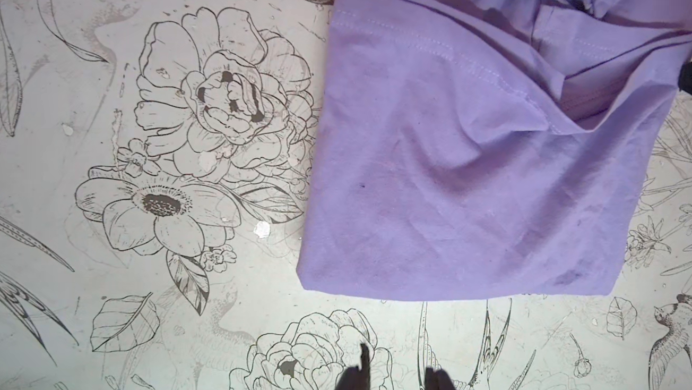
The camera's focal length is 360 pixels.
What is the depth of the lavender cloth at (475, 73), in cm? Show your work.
Physical size ≈ 23.3 cm
Edge pixels: (328, 54), (671, 100)
Apparent size = √((671 - 328)² + (100 - 54)²) = 346 px
Distance = focal length · physical size / apparent size = 360 · 23.3 / 346 = 24.2 cm
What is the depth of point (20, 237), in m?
0.231
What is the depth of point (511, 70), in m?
0.227
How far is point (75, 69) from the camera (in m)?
0.212
